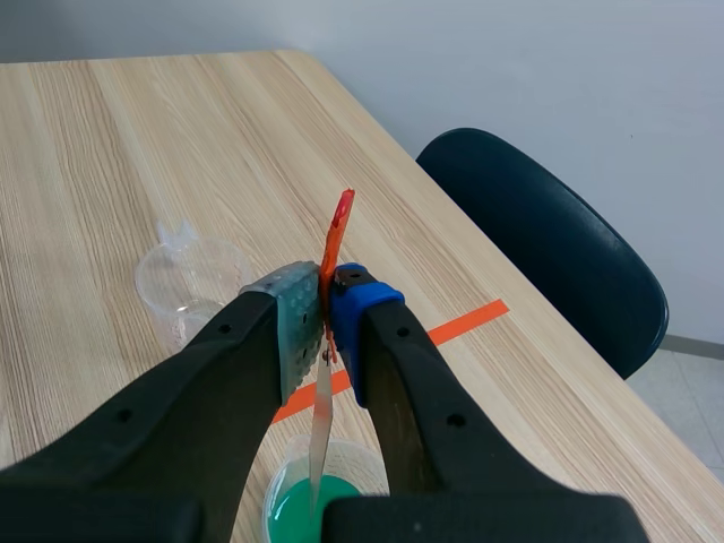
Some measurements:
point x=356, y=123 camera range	74.1cm
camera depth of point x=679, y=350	152.3cm
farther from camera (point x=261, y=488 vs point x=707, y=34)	point x=707, y=34
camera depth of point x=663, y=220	113.2cm
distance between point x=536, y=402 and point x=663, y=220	92.5cm
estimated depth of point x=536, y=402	46.8cm
